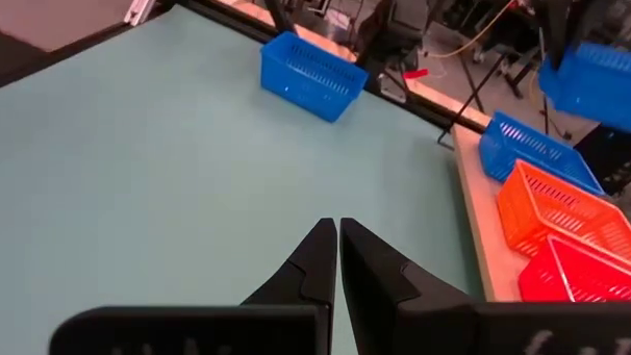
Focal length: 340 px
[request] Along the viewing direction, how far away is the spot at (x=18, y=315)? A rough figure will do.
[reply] Close to 0.21 meters.
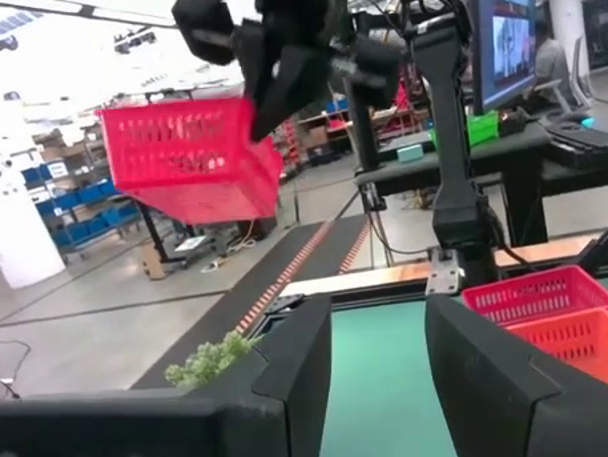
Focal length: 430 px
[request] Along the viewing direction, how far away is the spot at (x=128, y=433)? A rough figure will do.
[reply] Close to 0.04 meters.
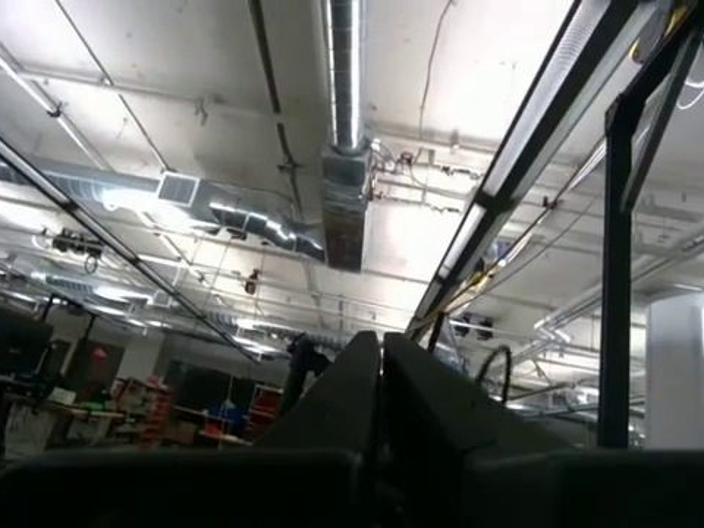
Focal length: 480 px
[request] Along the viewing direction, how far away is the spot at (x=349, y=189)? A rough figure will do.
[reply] Close to 2.87 meters.
